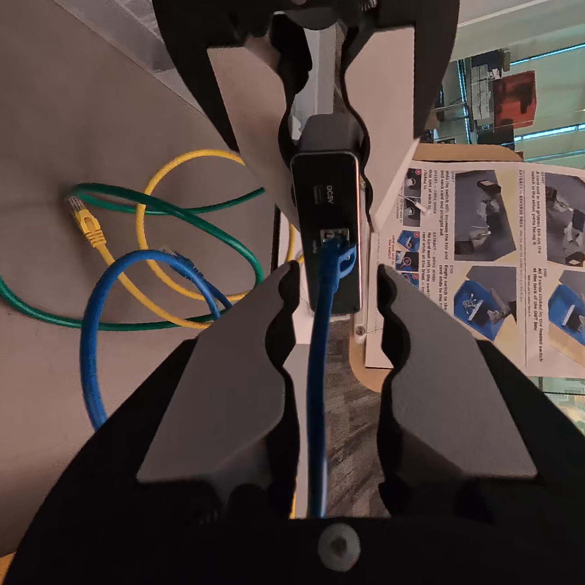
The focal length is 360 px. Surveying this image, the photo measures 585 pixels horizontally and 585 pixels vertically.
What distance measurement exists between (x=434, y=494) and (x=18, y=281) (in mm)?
302

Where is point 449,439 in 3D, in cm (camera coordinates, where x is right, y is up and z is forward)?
(3.1, -2.8, 6.5)

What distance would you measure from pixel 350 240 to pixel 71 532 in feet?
0.436

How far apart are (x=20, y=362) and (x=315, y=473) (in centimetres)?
25.1

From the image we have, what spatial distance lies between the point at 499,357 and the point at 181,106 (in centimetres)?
41.3

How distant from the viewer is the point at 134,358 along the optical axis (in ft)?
1.134

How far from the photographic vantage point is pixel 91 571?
0.183 feet

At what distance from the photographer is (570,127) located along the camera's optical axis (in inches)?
172.42

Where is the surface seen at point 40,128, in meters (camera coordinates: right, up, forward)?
(-0.175, 0.117, 0.289)

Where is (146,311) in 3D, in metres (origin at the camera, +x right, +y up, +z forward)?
(-0.130, -0.018, 0.356)

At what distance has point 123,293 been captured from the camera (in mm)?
338

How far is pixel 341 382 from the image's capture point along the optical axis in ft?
8.185

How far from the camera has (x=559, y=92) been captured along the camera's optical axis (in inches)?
151.15

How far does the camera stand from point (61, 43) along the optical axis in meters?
0.303

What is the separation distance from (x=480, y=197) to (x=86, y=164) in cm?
43.6

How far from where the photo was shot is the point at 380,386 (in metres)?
0.443

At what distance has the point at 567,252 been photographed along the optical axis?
1.398ft
